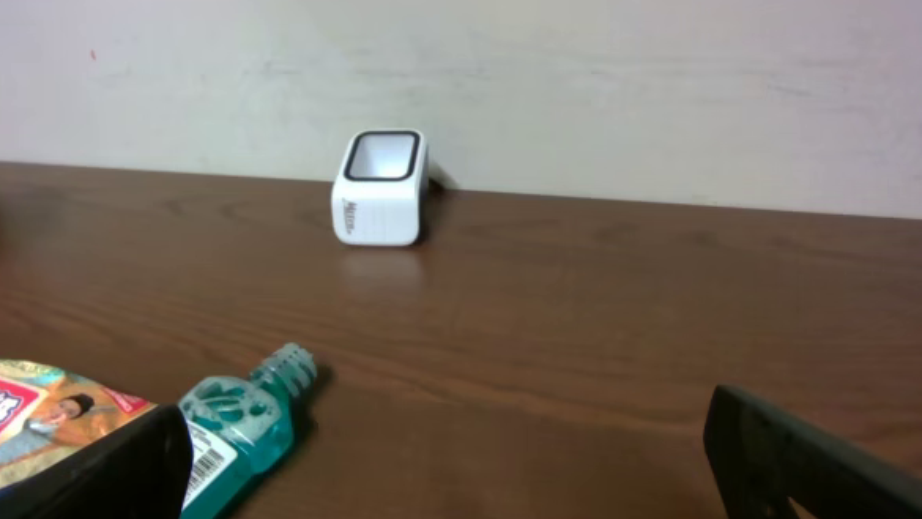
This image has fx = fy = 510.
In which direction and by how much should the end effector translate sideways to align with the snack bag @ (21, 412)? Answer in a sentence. For the fingers to line up with the snack bag, the hand should shift 24.2 cm to the left.
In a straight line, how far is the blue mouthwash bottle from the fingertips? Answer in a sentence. The separation between the fingertips and the blue mouthwash bottle measures 22.4 cm.
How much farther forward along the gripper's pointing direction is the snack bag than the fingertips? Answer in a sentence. In the pointing direction, the distance still to close between the jaws and the snack bag is 15.6 cm.
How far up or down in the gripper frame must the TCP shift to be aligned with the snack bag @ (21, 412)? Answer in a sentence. The up/down offset of the snack bag @ (21, 412) from the tool axis, in the end effector's frame, is 13.5 cm down.
